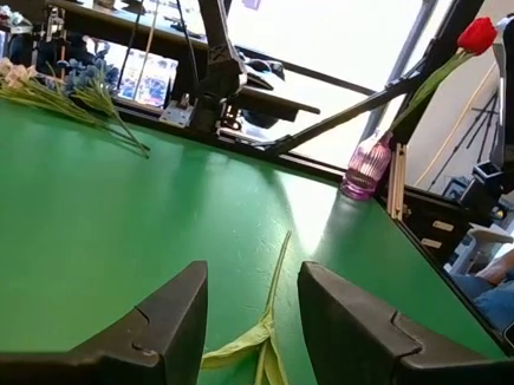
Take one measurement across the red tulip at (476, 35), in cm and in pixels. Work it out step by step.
Physical span ≈ 4.5 cm
Edge pixels: (467, 26), (488, 47)
Span in the image = √((488 - 467)² + (47 - 26)²) = 30 px
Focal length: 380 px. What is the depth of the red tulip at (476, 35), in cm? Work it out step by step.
Distance = focal length · physical span / span in the image = 380 · 4.5 / 30 = 57.0 cm
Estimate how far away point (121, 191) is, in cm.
48.0
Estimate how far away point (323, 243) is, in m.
0.522
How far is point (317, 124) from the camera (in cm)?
72.9
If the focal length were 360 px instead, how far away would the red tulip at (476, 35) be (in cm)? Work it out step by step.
Distance = focal length · physical span / span in the image = 360 · 4.5 / 30 = 54.0 cm
